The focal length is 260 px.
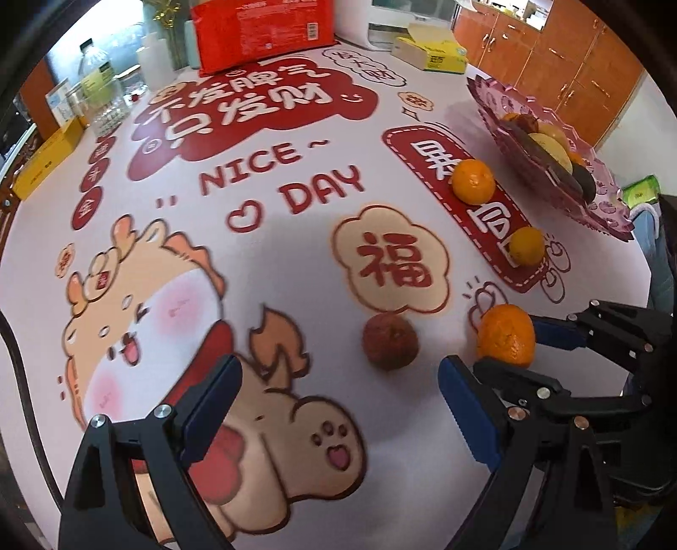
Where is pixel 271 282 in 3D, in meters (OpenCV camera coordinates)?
(-0.041, -0.003, 0.161)

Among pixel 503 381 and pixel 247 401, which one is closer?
pixel 503 381

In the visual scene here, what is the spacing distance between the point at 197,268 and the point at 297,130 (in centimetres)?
16.8

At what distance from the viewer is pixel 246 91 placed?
266 mm

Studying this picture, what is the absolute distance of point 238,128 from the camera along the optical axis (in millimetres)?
226

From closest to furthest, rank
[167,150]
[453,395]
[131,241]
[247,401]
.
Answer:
[453,395]
[247,401]
[131,241]
[167,150]

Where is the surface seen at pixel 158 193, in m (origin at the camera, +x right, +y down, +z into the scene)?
(-0.163, -0.085, 0.186)

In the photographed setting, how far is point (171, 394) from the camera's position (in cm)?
12.8

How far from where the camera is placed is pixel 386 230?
0.18 metres

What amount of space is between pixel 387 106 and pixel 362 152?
0.12 metres

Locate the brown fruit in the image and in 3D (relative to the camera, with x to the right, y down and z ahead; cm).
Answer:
(390, 342), at (2.7, 2.8, 12.8)

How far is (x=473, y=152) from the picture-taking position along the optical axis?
240 millimetres

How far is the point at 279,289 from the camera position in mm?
160

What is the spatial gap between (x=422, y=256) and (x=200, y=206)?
0.575 ft

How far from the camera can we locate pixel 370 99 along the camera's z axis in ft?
0.87

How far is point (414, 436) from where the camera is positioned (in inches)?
5.13

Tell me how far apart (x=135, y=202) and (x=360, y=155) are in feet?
0.72

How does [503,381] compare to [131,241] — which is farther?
[131,241]
